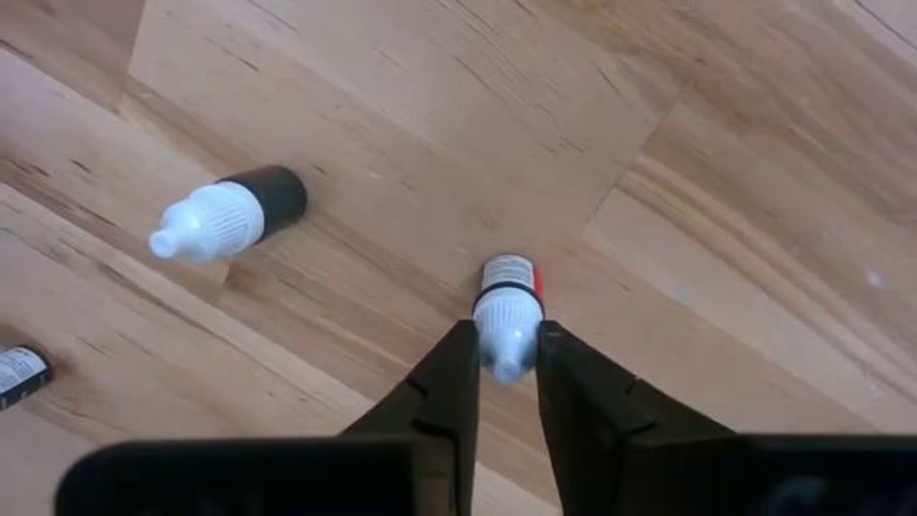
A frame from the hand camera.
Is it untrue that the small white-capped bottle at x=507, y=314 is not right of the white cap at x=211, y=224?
yes

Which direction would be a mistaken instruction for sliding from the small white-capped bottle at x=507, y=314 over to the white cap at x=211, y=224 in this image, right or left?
right

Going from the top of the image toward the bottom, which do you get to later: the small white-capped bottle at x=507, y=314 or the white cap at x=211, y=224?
the small white-capped bottle

